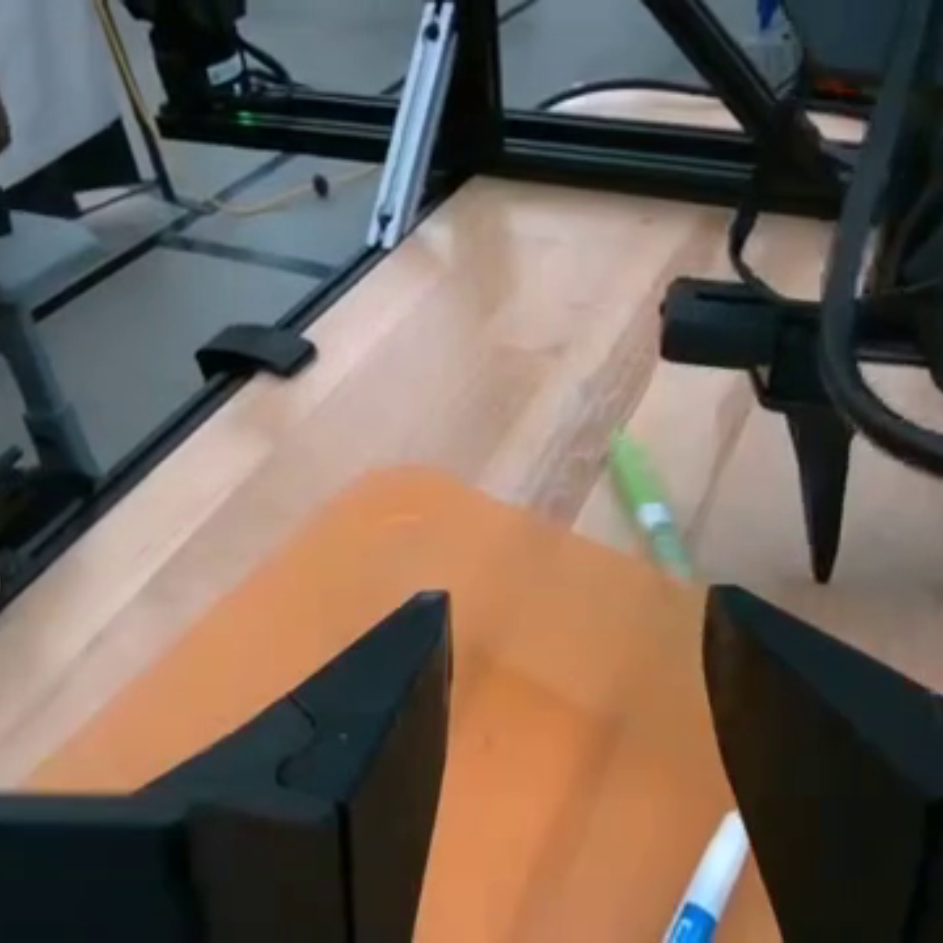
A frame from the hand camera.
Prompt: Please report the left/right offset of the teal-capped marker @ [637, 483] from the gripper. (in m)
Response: Right by 0.049 m

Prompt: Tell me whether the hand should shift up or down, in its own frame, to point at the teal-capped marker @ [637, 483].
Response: Down

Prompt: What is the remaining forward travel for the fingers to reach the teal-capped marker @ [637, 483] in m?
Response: 0.225 m

